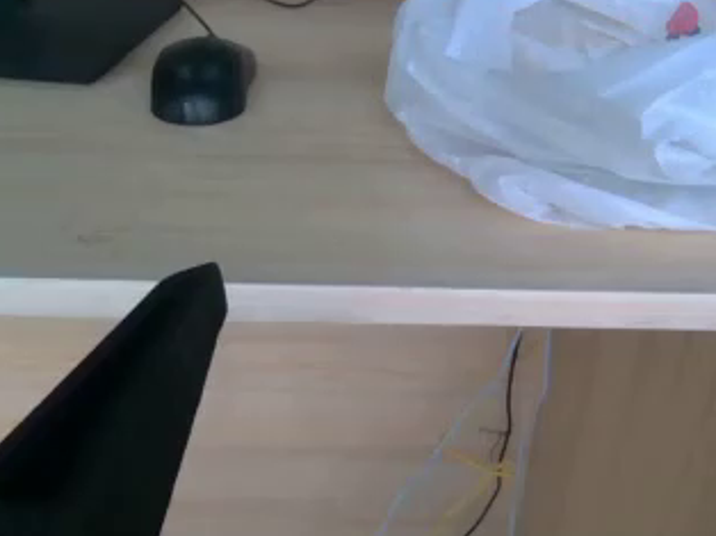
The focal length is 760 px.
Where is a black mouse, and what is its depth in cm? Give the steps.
Location: (201, 80)
Endpoints: (151, 80), (251, 80)
Size in pixels = 251 - 151 = 100 px
Real size ≈ 5.3 cm
Depth = focal length * real size / size in pixels = 760 * 5.3 / 100 = 40.3 cm
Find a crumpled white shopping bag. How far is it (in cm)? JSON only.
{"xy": [655, 65], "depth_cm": 31.5}
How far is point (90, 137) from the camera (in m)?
0.39
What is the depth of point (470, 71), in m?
0.35
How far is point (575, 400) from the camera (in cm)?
80.1
